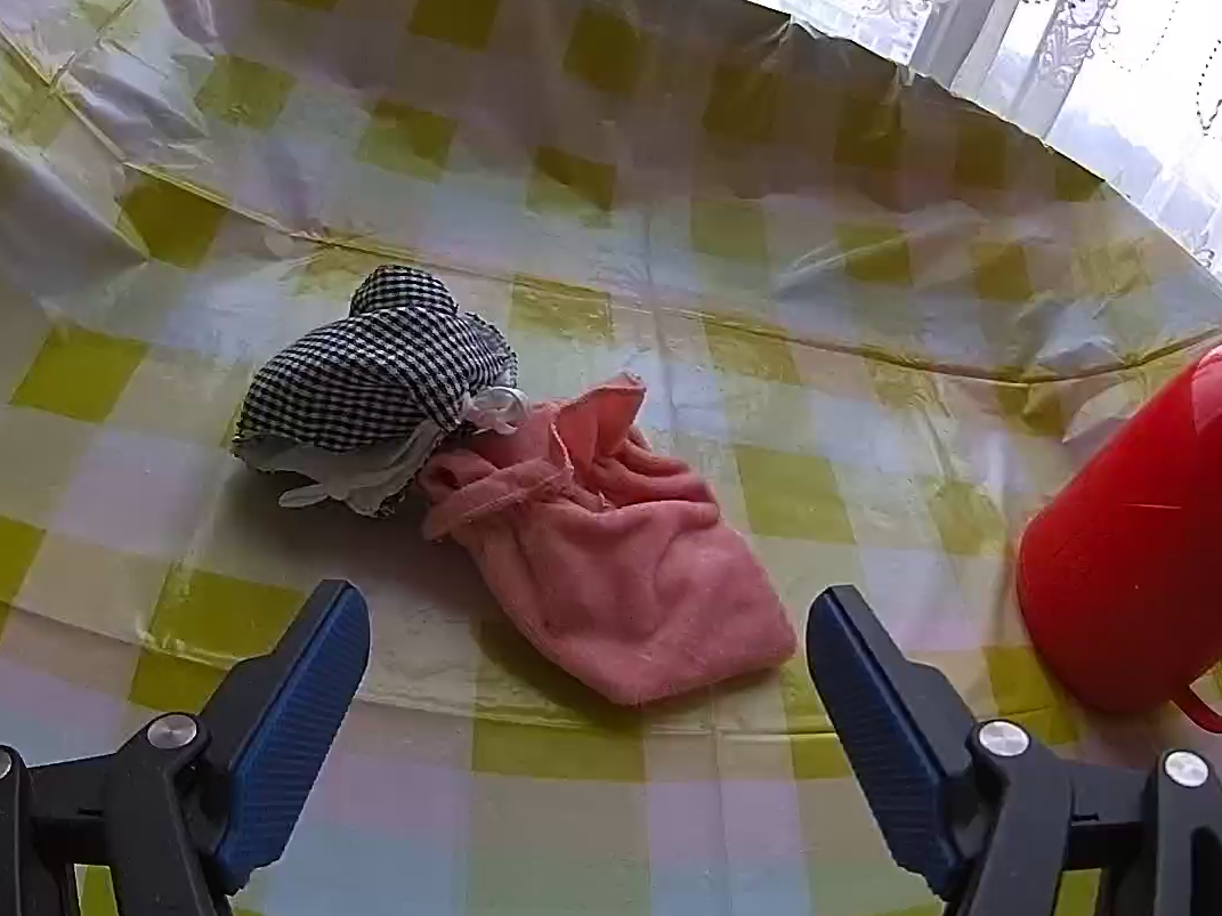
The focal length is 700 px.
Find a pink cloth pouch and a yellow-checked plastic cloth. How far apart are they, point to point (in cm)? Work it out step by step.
Pink cloth pouch: pixel (599, 541), depth ≈ 22.9 cm
Yellow-checked plastic cloth: pixel (86, 164), depth ≈ 28.2 cm
Difference across the image ≈ 31.2 cm
Depth difference = 28.2 - 22.9 = 5.3 cm
Total distance = √(difference across the image² + depth difference²) = √(31.2² + 5.3²) = 31.6 cm
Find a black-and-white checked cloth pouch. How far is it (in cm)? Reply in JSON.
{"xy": [403, 361], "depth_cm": 21.6}
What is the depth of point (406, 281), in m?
0.267
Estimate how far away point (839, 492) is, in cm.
32.8
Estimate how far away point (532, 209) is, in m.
0.428
